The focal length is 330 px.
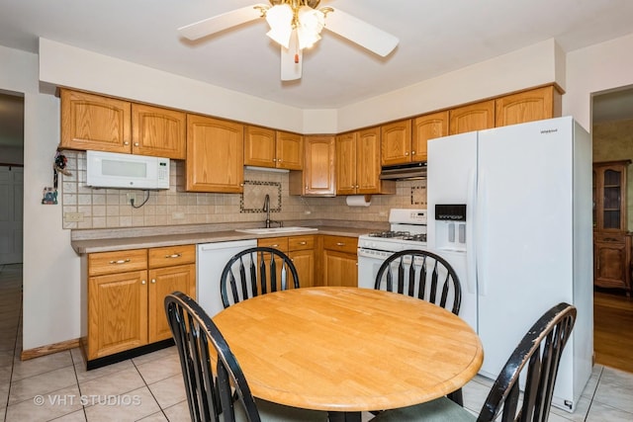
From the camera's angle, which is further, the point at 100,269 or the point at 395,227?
the point at 395,227

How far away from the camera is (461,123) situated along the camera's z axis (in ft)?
9.44

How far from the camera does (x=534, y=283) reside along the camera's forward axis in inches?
78.6

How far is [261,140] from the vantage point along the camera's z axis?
367cm

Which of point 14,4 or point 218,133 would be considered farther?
point 218,133

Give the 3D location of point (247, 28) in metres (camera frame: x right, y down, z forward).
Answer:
(-0.46, -1.23, 2.20)

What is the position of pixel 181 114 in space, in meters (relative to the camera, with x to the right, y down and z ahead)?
(-1.27, -0.91, 3.07)

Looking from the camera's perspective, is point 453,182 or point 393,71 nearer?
point 453,182

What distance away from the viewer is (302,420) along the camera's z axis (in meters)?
1.13

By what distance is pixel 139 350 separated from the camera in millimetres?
2592

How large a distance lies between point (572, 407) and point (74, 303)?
145 inches

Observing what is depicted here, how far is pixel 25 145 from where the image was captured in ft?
8.50

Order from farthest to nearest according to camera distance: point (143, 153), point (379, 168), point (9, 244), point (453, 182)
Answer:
point (9, 244) > point (379, 168) > point (143, 153) > point (453, 182)

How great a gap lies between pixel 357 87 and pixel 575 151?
78.0 inches

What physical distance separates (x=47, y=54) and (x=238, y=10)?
1.77m

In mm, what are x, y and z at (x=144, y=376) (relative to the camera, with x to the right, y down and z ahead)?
(-1218, 1173, 2316)

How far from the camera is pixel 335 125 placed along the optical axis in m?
4.04

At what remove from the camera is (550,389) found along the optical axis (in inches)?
36.0

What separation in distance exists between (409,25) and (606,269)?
4.69 meters

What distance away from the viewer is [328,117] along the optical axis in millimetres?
4035

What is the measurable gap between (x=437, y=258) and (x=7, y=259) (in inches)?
324

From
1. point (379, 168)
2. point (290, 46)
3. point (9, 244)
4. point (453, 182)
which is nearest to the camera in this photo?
point (290, 46)

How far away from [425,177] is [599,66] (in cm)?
153
